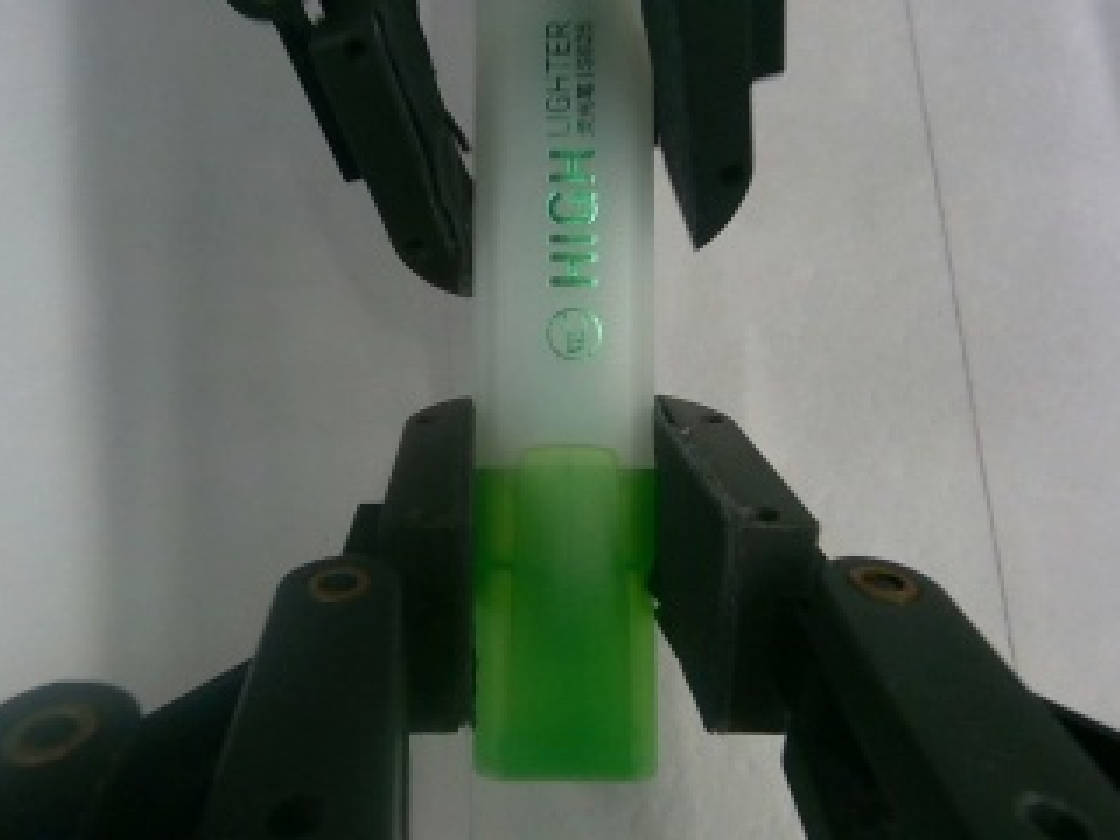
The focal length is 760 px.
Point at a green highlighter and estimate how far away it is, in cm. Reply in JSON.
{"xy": [565, 649], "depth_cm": 8.3}
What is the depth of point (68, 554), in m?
0.137
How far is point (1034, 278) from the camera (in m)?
0.137
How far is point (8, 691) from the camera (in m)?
0.134
